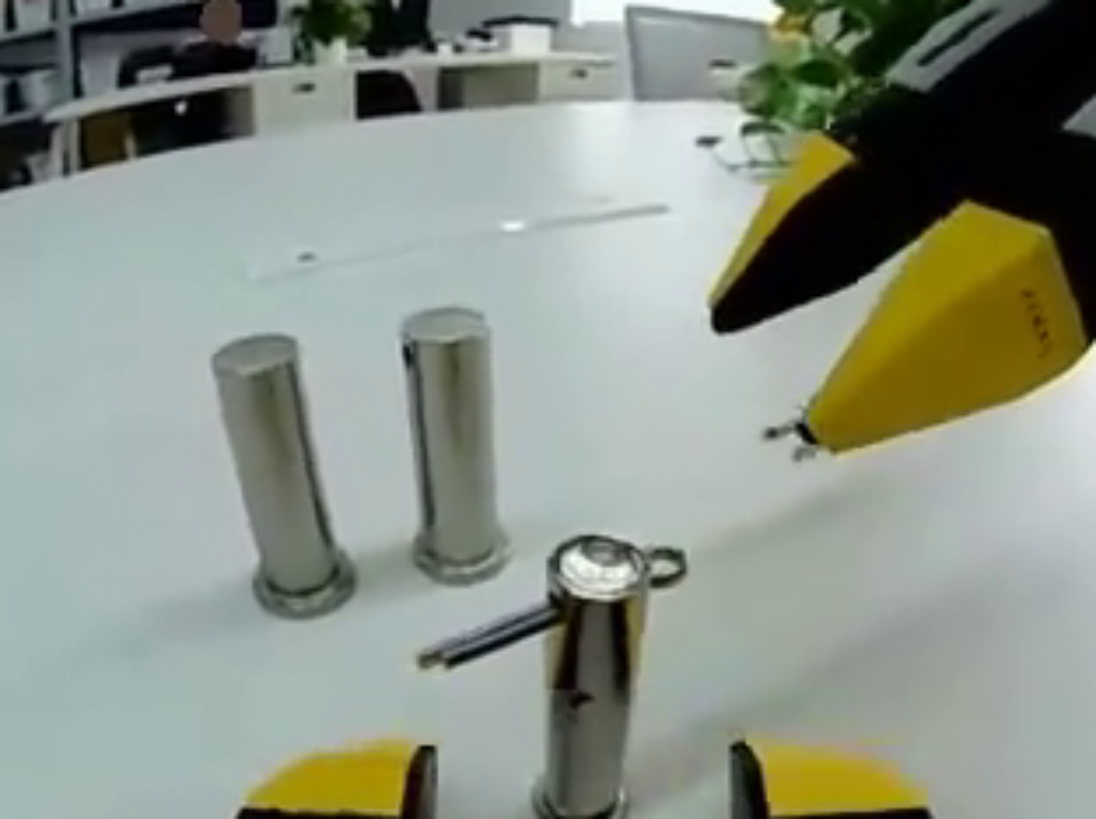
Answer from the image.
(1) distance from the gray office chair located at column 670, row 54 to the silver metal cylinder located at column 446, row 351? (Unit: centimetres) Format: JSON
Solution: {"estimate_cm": 168.3}
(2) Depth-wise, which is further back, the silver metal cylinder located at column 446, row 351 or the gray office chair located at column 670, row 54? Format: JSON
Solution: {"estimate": "gray office chair"}
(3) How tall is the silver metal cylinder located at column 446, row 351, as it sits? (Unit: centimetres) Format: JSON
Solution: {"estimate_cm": 6.5}
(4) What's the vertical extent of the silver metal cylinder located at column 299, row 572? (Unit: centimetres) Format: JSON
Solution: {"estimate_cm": 6.4}
